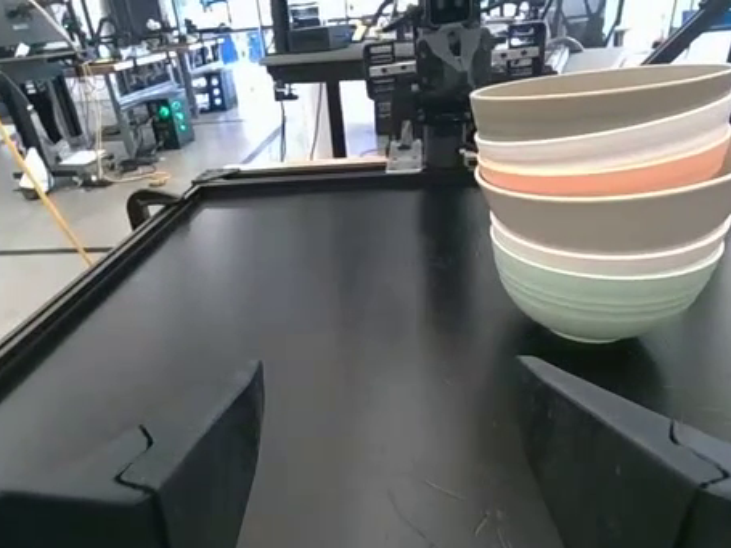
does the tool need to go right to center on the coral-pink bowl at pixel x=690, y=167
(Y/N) Y
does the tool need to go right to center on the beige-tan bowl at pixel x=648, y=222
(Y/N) Y
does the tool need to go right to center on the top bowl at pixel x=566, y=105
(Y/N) Y
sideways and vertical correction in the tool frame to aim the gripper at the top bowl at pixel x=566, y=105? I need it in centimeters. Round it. 11 cm right, 6 cm up
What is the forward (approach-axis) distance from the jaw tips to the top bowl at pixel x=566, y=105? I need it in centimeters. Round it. 20 cm
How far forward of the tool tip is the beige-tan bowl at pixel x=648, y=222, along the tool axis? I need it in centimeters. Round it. 18 cm
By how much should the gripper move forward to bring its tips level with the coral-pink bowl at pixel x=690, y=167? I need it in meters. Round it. 0.19 m
